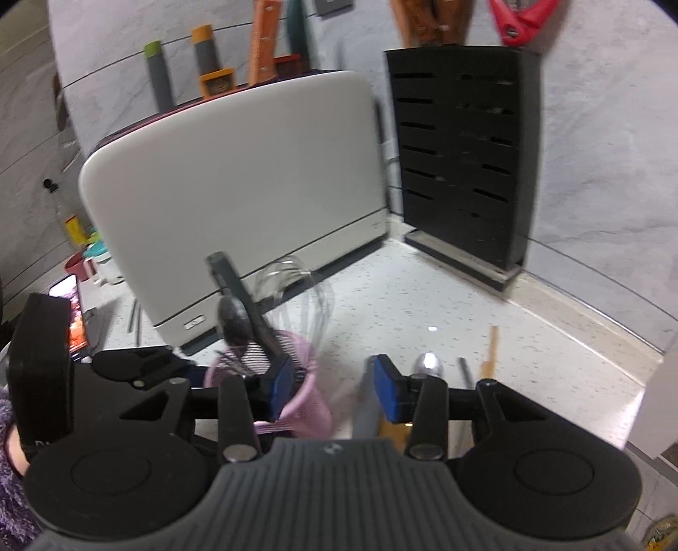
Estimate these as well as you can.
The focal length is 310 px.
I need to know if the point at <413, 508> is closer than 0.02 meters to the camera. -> no
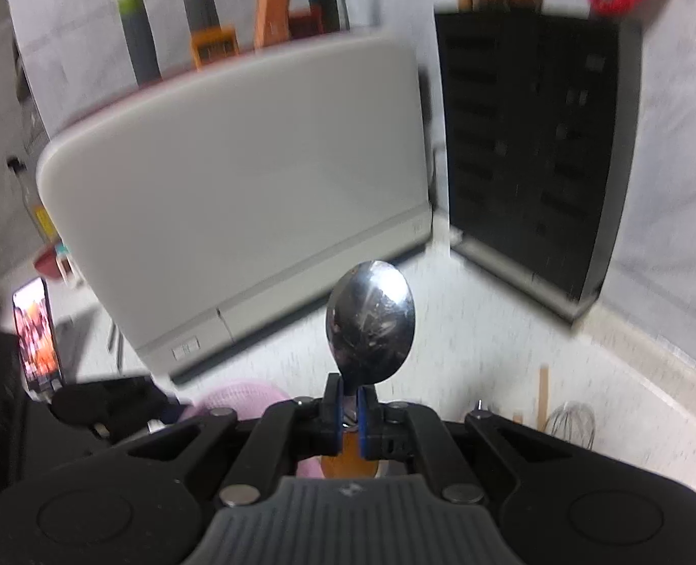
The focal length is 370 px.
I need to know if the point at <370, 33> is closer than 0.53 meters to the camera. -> yes
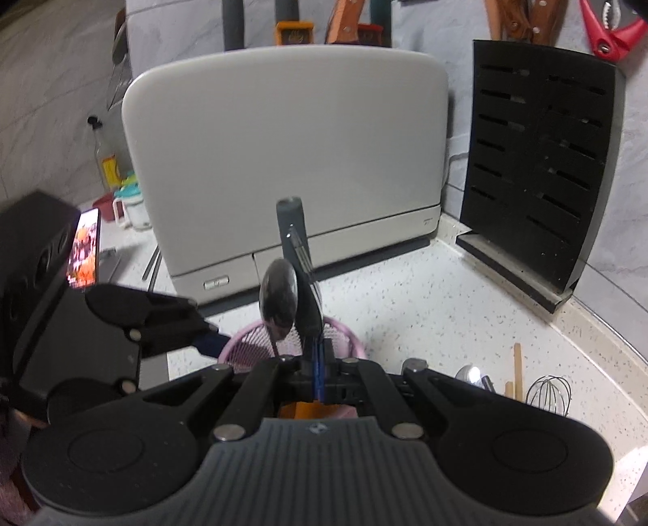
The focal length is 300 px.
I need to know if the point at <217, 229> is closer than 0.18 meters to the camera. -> no
